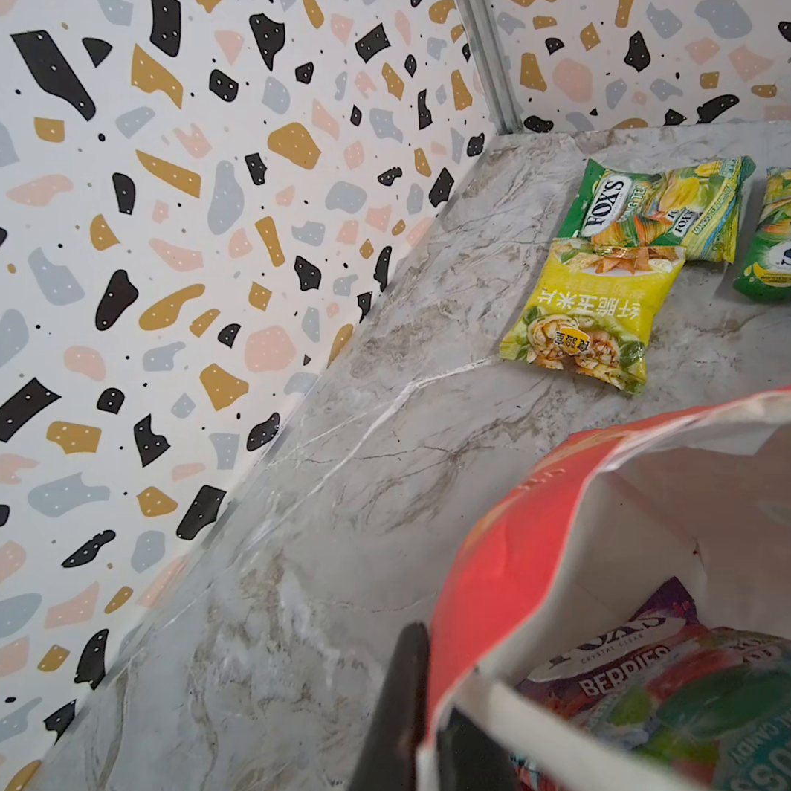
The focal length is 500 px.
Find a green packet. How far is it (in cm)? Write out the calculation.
Position in the image: (674, 209)
Edge pixels: (579, 189), (737, 211)
Span in pixels = √((737 − 579)² + (211 − 189)²) = 160 px
Physical span ≈ 15.6 cm
Distance = focal length × physical span / span in pixels = 500 × 15.6 / 160 = 48.8 cm
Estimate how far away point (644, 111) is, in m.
0.670
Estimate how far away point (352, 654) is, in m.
0.382
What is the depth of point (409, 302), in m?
0.601
